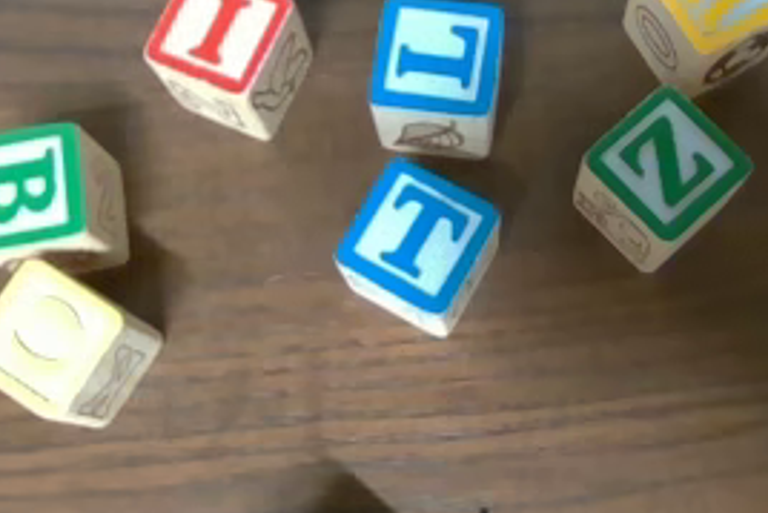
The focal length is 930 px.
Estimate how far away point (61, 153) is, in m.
0.228
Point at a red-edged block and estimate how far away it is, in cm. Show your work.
Pixel: (227, 44)
Endpoints: (165, 15), (300, 83)
Apparent size = sqrt((300 - 165)^2 + (83 - 15)^2) = 151 px
Real size ≈ 3.8 cm
Distance = focal length * real size / apparent size = 930 * 3.8 / 151 = 23.4 cm
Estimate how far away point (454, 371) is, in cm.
24.4
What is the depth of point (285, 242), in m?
0.253
